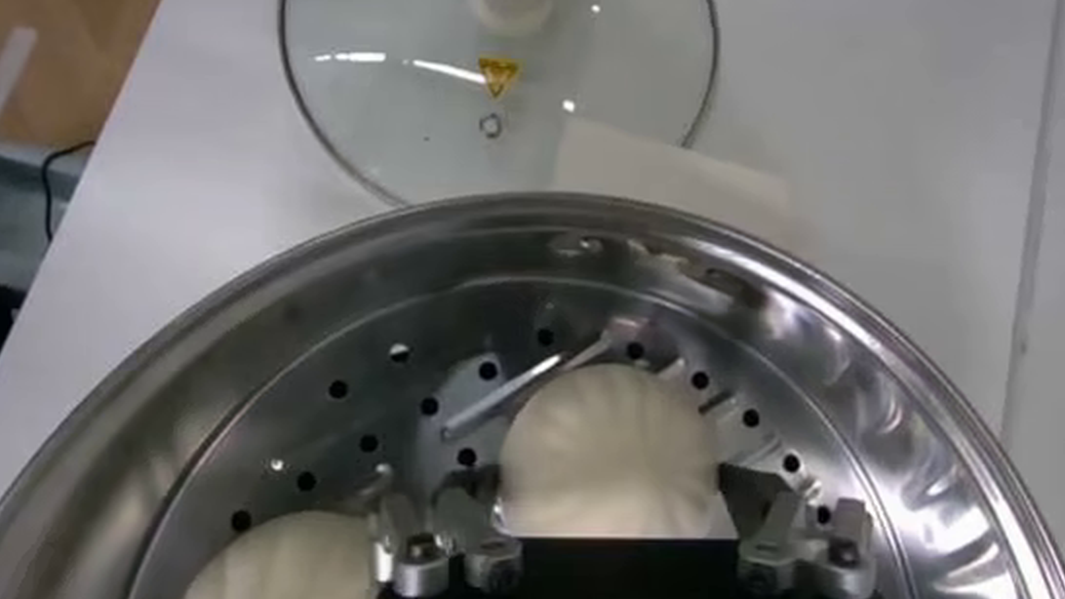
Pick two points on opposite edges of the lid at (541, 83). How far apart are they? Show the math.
Real size: about 27.1 cm
Opposite edges: (291, 83), (710, 83)
Apparent size = 710 - 291 = 419 px
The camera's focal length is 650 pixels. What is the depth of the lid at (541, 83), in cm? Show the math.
Distance = focal length * real size / apparent size = 650 * 27.1 / 419 = 42.0 cm
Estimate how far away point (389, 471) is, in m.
0.23
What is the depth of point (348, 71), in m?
0.41
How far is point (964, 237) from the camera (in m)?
0.44
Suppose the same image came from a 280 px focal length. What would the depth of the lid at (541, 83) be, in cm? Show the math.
Distance = focal length * real size / apparent size = 280 * 27.1 / 419 = 18.1 cm
